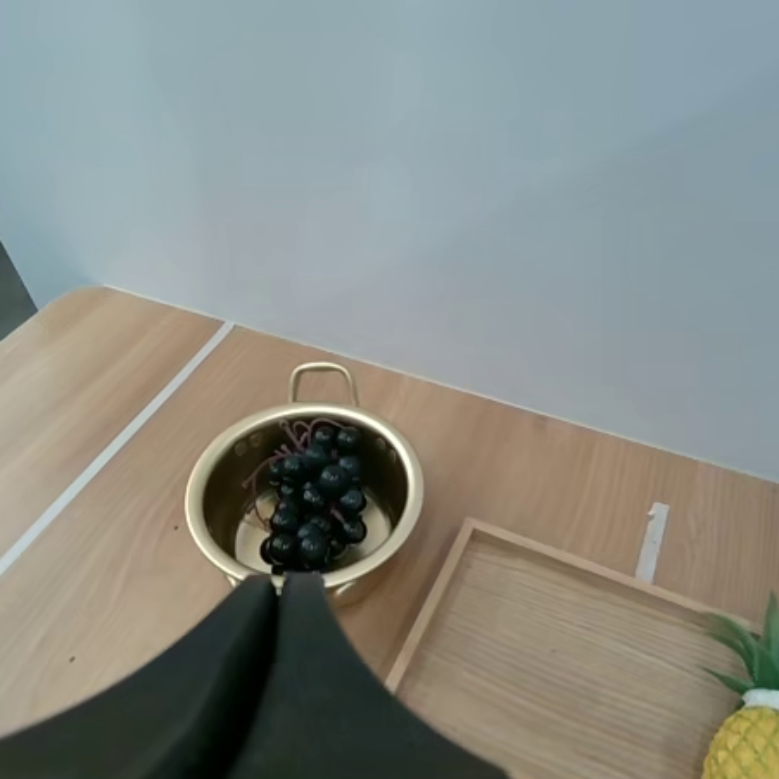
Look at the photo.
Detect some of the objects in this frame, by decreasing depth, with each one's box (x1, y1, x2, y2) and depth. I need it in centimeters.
gold metal pot: [185, 363, 423, 605], 50.3 cm
black grape bunch: [244, 420, 366, 575], 48.6 cm

